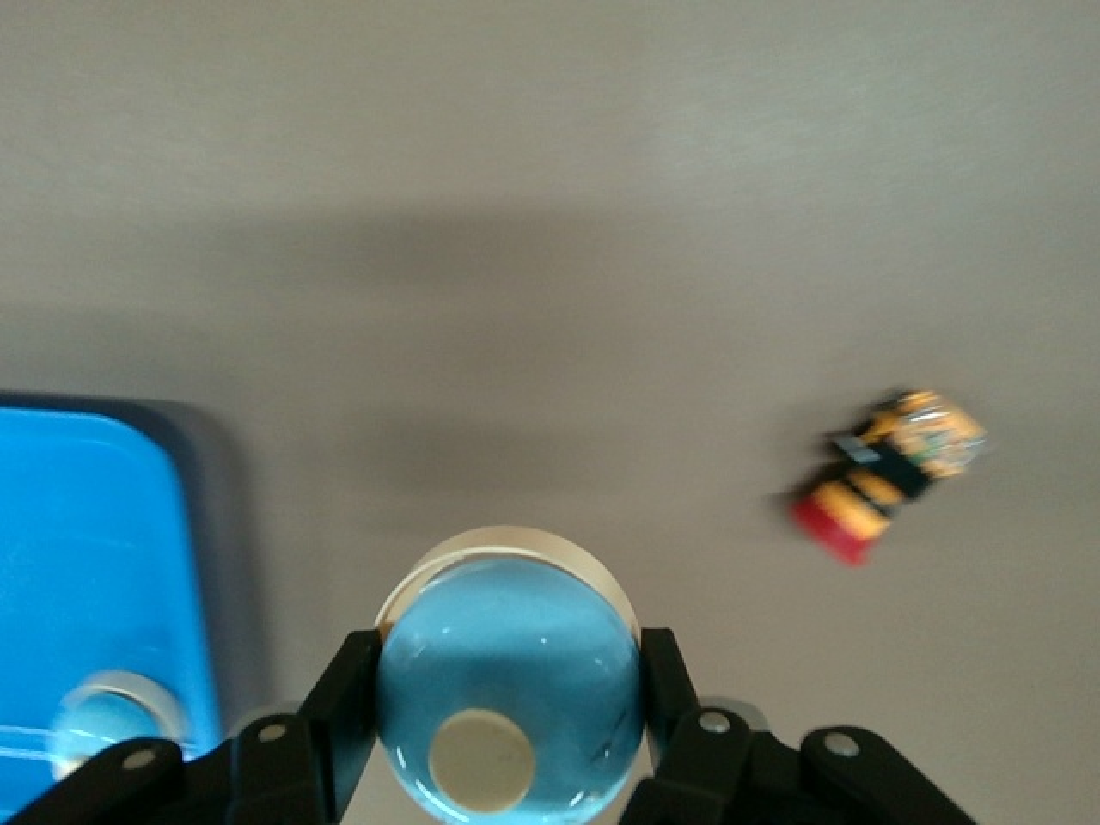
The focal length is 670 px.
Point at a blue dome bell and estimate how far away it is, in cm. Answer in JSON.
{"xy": [506, 679], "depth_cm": 12.4}
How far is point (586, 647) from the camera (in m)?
0.13
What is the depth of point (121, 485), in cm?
33.7
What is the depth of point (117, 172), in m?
0.29
